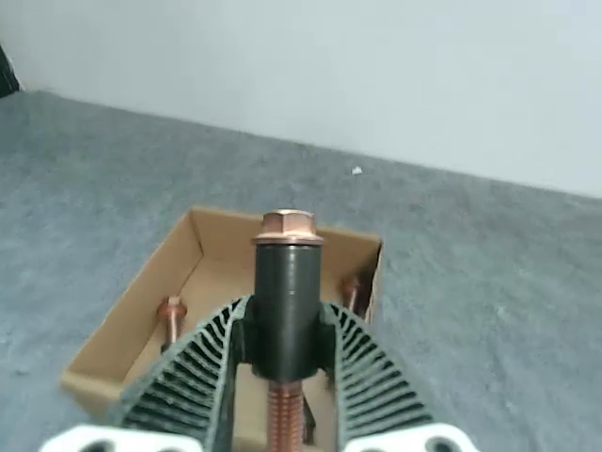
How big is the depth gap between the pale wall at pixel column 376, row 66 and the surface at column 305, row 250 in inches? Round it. 11in
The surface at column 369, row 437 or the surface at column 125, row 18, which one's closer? the surface at column 369, row 437
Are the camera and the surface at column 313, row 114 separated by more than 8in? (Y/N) Y
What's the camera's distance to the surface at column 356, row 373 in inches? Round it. 4in
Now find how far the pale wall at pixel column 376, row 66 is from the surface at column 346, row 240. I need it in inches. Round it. 8in
